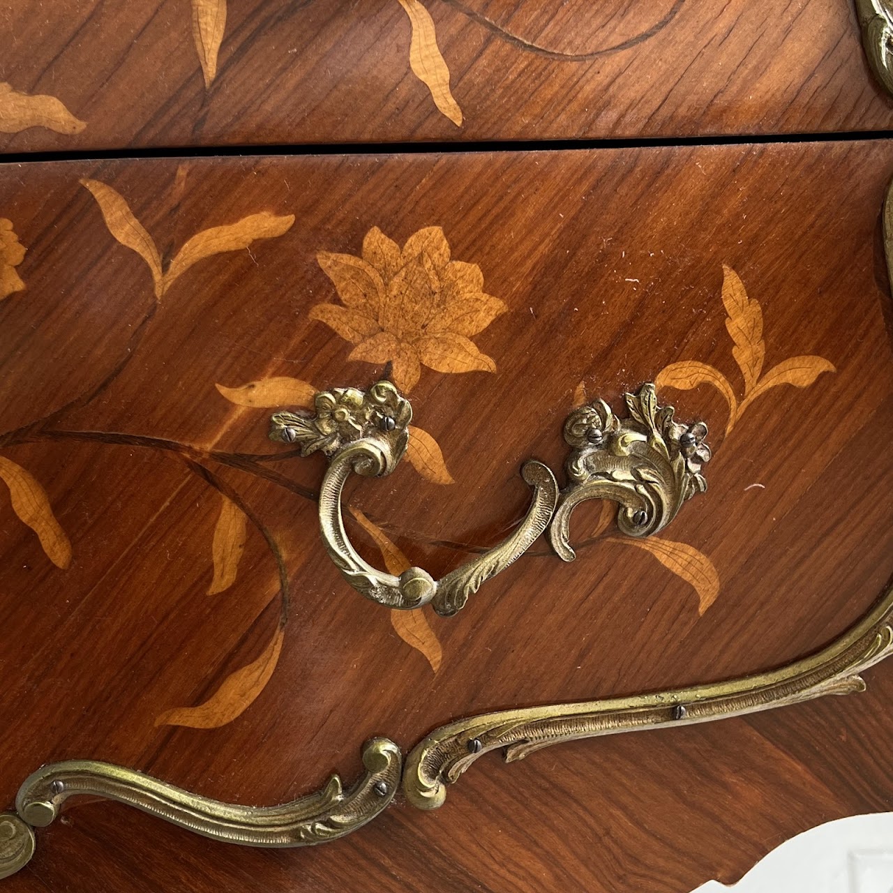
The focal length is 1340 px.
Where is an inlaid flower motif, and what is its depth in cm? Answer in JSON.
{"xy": [410, 305], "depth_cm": 46.6}
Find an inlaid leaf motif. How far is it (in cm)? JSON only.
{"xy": [191, 248], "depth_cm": 45.5}
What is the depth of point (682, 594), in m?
0.50
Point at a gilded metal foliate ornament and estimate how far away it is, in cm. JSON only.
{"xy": [379, 453], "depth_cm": 46.8}
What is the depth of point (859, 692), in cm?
52.8
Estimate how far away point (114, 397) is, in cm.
46.1
